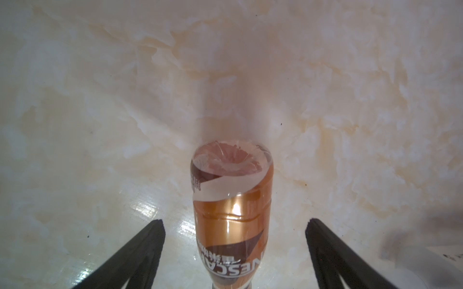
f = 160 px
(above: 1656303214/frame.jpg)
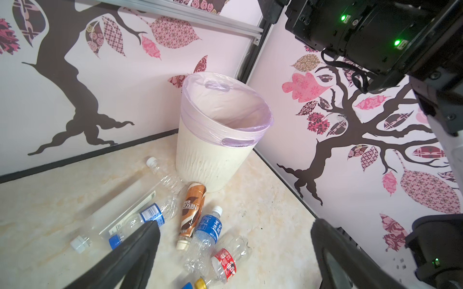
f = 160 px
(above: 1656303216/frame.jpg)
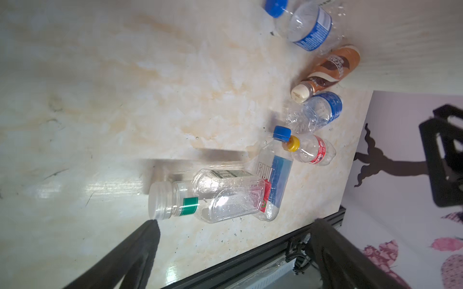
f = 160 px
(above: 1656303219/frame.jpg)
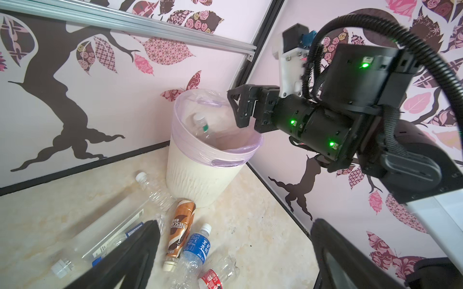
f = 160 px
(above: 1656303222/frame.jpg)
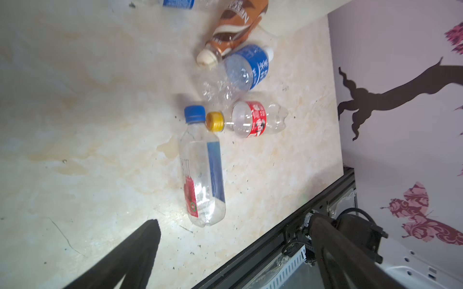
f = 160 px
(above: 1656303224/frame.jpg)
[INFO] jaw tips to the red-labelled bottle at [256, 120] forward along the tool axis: 18.8 centimeters.
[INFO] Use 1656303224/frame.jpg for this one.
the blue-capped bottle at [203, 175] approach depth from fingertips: 11.8 centimeters.
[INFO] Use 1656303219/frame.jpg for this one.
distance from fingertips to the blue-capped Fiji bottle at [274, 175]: 19.6 centimeters.
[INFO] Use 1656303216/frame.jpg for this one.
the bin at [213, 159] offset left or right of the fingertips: 5.2 centimeters to the left.
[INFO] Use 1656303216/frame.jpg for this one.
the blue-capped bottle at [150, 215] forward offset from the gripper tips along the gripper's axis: 22.0 centimeters.
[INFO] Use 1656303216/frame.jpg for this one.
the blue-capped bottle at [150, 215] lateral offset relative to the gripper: 20.6 centimeters to the left.
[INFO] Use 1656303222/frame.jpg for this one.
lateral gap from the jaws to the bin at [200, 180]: 8.7 centimeters to the left.
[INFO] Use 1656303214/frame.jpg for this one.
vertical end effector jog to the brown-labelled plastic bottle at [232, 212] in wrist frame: 0.8 centimeters up.
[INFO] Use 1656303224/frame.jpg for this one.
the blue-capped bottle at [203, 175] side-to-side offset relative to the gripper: 4.1 centimeters to the left.
